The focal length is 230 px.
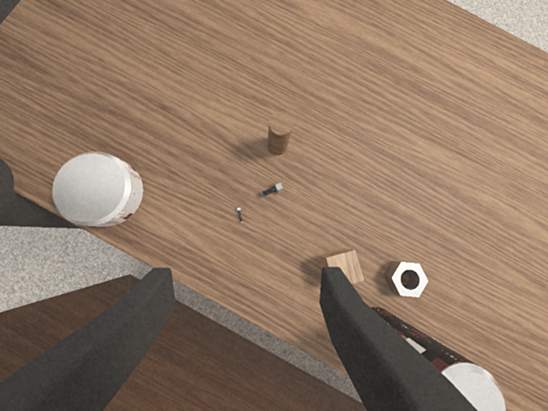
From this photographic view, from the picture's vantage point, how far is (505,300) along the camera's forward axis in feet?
0.97

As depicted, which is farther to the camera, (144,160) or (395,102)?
(395,102)

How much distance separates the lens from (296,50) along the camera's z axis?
32.7 centimetres

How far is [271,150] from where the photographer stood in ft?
0.97

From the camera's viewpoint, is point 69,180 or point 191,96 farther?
point 191,96

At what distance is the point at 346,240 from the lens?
0.30 meters

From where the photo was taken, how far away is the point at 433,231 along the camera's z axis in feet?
1.00

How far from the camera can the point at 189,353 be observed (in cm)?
75.9

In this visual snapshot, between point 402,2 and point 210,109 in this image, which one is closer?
point 210,109

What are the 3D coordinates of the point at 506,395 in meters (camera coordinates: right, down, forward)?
(0.286, 0.234, 0.282)

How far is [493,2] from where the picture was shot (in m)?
1.39

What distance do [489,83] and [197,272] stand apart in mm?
491

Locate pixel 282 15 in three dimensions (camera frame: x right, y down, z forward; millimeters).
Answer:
(13, -277, 334)

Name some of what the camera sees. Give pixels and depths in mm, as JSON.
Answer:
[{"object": "block", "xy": [344, 263], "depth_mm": 258}, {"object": "bolt", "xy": [273, 189], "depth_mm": 290}, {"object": "cylinder", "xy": [279, 132], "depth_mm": 243}, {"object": "nut", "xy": [413, 282], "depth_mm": 284}, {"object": "can", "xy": [97, 190], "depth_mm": 253}]

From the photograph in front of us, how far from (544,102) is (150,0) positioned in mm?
592

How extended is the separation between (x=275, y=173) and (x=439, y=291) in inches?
10.27

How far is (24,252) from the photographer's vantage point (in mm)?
1066

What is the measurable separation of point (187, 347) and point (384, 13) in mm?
1002
